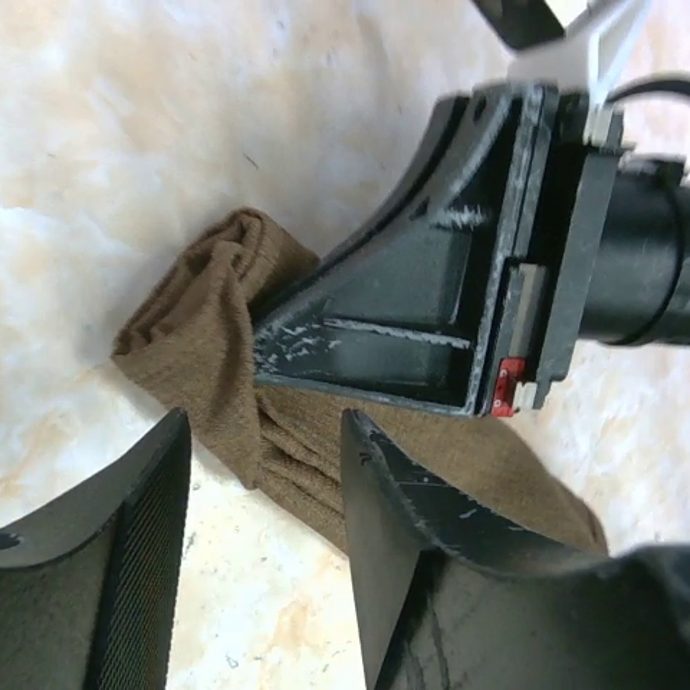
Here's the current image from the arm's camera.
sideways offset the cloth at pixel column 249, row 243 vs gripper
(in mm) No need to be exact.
left 6

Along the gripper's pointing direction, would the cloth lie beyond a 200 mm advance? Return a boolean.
false

